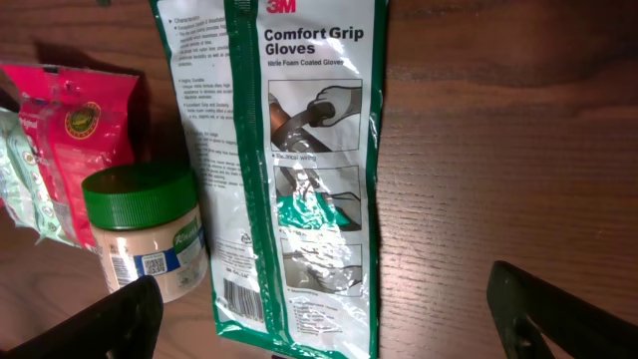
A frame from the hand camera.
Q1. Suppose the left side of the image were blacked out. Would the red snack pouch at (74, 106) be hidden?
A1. yes

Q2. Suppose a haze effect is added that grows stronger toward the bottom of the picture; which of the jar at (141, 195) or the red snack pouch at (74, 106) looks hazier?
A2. the jar

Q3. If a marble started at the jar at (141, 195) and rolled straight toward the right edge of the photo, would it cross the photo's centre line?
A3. yes

